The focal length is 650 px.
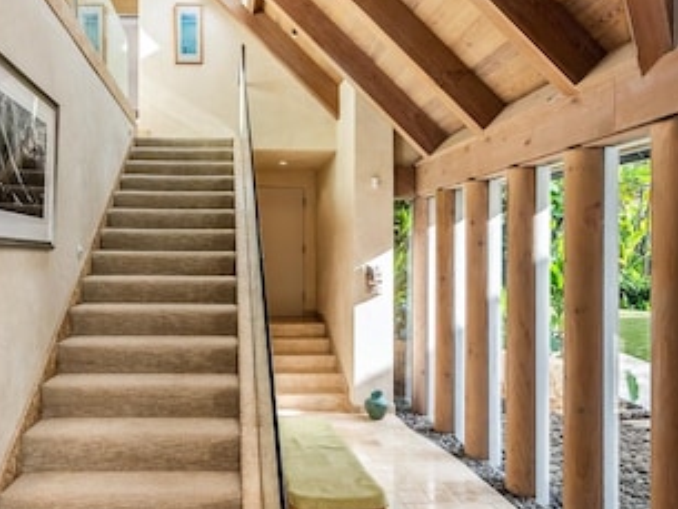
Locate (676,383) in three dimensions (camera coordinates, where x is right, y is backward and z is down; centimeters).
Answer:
(152, -335, 59)

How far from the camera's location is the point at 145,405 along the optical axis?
3.22 metres

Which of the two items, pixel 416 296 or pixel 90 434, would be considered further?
pixel 416 296

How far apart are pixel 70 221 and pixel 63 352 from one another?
0.81 metres

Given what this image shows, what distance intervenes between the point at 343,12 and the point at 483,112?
1588 millimetres

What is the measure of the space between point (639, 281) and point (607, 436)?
485 centimetres

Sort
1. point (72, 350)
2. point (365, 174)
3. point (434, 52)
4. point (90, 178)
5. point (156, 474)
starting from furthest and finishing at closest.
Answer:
point (365, 174)
point (434, 52)
point (90, 178)
point (72, 350)
point (156, 474)

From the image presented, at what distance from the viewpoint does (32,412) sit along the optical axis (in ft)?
9.81

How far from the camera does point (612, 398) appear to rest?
412 centimetres

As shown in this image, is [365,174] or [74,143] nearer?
[74,143]

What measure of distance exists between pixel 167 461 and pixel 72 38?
2.52 meters

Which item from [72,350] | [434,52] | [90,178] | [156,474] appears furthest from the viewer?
[434,52]

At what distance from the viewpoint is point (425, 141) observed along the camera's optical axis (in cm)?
668

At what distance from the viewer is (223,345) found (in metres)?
3.63

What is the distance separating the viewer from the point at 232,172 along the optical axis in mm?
6200

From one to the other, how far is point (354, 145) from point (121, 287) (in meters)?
3.67

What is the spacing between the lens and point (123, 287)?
162 inches

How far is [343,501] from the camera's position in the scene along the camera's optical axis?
135 inches

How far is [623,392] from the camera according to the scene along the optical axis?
23.2 feet

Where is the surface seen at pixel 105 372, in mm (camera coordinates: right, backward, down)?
(-1311, -3464, 658)

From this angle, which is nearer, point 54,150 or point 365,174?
point 54,150

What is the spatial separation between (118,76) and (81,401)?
322 centimetres

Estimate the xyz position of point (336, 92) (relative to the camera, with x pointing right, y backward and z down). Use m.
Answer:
(-0.07, -7.88, -1.97)
